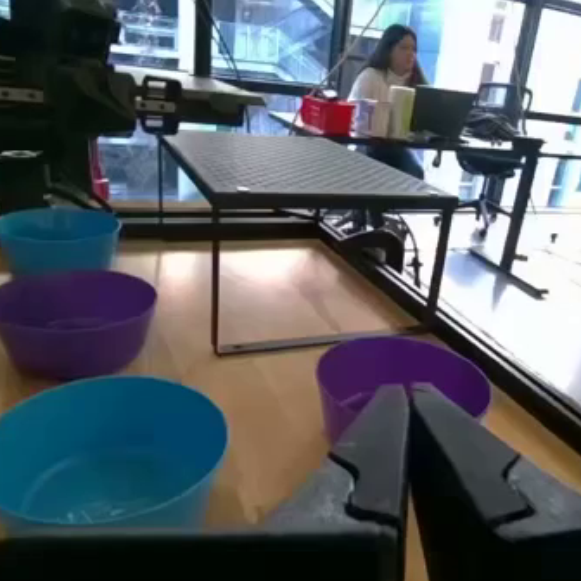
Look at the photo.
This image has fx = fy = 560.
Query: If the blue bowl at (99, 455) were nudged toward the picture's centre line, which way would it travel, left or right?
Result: Right.
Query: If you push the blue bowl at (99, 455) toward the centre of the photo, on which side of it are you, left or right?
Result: Left.
